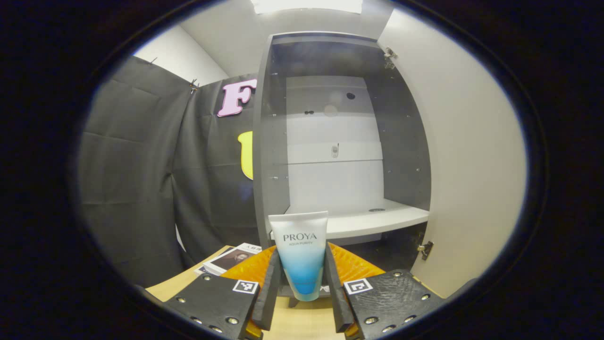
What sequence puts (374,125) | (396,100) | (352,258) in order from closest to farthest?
(352,258)
(396,100)
(374,125)

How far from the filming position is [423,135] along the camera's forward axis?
0.760 feet

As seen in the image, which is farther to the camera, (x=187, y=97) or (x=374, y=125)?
(x=187, y=97)

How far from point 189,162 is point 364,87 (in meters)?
0.941

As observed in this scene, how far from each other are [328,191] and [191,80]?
1.287m

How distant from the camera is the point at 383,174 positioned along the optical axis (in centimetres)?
43.7

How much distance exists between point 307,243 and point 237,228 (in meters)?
0.708

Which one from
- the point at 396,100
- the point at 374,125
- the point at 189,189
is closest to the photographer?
the point at 396,100

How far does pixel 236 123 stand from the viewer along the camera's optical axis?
707 mm

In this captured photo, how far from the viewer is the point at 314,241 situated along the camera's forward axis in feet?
0.317

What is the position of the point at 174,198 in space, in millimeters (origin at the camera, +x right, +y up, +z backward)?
(-749, -172, -651)

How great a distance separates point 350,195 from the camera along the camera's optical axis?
42.6cm

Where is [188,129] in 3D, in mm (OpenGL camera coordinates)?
(-688, 296, -695)

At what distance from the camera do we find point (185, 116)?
0.700 m

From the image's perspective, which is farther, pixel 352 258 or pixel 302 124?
pixel 302 124

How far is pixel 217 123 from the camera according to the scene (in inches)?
27.62

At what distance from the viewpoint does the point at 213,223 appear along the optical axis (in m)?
0.664

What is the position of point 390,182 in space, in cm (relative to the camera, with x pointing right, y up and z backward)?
(26.7, -3.4, -39.4)

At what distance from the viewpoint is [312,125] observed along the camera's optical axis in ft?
1.428

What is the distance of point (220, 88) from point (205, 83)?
0.235 meters

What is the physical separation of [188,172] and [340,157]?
2.575ft

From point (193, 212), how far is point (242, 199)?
0.340 metres

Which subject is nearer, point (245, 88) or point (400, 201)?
point (400, 201)
